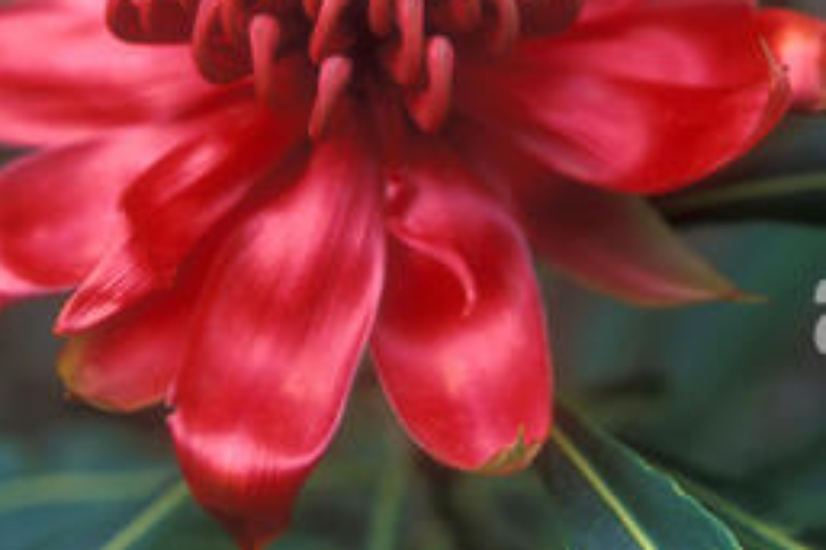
Question: Depth of the surface at (695,53) from the viewer?
Answer: The photo places the surface at (695,53) at a depth of 35cm.

Question: Determine whether the red petal seen at (281,339) is located at a distance greater than 16cm from the camera. Return a boolean.
Answer: true

Question: I need to know if the surface at (515,416) is closer than 20cm to the camera. Return a boolean.
Answer: false

